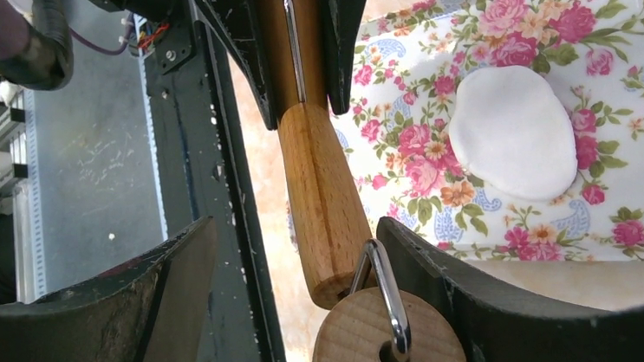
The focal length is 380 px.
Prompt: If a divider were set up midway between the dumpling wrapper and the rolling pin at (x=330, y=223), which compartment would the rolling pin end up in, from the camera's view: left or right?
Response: left

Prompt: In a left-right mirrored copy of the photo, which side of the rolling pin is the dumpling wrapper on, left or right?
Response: left

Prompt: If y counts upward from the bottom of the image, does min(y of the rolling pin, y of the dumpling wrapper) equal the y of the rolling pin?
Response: yes

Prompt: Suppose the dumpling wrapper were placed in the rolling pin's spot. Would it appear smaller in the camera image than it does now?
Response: no

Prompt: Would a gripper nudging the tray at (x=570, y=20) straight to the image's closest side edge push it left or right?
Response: right

